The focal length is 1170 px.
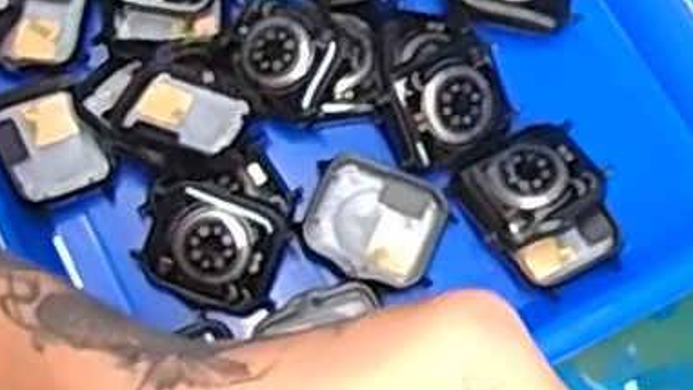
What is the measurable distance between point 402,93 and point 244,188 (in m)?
0.06

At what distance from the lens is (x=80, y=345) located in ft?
0.89

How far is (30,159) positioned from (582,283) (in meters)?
0.19

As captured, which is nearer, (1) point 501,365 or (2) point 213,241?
(1) point 501,365

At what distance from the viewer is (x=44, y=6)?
0.40 meters

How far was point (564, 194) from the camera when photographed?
380 mm

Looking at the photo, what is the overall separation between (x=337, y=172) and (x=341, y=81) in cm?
3.1

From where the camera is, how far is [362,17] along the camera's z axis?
15.94 inches

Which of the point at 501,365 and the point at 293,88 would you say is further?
the point at 293,88

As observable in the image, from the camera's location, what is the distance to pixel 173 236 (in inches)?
14.59

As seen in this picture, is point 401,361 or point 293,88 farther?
point 293,88

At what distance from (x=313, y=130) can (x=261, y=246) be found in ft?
0.16

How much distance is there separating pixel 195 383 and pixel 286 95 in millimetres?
149

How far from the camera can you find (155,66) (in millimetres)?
391

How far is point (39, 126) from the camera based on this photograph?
390 millimetres

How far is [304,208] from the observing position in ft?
1.27

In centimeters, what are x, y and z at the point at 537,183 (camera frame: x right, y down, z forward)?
(6.2, -0.4, 38.4)

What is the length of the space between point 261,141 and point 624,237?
125mm

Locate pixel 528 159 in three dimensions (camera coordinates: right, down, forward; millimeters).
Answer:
(59, -12, 389)

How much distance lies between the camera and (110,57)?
39.0 cm

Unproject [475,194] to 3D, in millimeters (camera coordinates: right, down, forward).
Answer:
(42, 0, 388)
